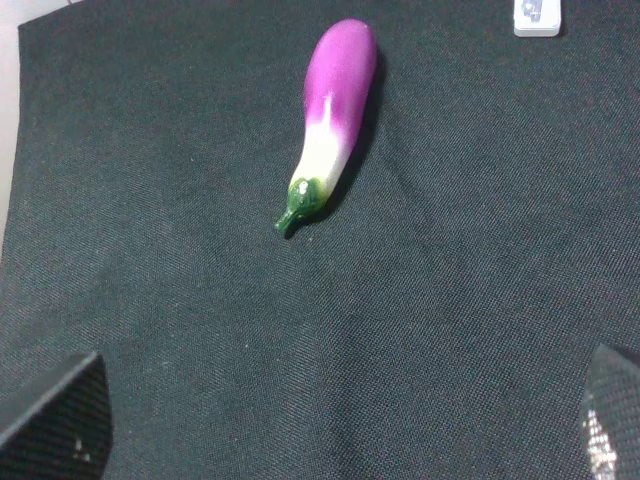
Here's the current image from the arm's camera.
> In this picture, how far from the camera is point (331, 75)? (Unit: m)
roughly 0.46 m
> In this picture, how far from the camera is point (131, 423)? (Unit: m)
roughly 0.38 m
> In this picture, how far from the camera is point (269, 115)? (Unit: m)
roughly 0.51 m
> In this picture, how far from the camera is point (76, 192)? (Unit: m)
roughly 0.49 m
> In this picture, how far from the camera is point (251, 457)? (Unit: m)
roughly 0.36 m
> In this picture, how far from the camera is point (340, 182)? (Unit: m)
roughly 0.46 m
